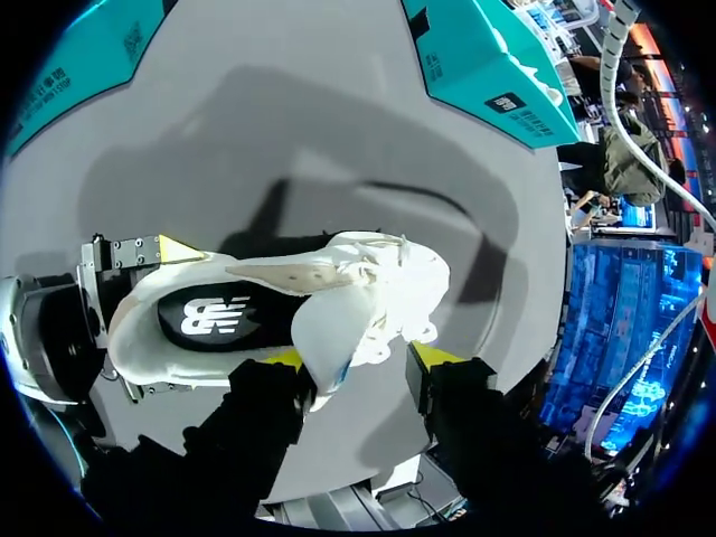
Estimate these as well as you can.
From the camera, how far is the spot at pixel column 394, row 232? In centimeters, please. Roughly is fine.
roughly 26 centimeters

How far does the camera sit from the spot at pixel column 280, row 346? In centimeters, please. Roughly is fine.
roughly 18 centimeters

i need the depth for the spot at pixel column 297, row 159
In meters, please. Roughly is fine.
roughly 0.21 meters

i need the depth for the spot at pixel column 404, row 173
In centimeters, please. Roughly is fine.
roughly 26 centimeters

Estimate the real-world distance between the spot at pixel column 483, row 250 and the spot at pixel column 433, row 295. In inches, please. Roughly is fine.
roughly 7 inches

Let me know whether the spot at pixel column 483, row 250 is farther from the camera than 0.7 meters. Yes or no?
no

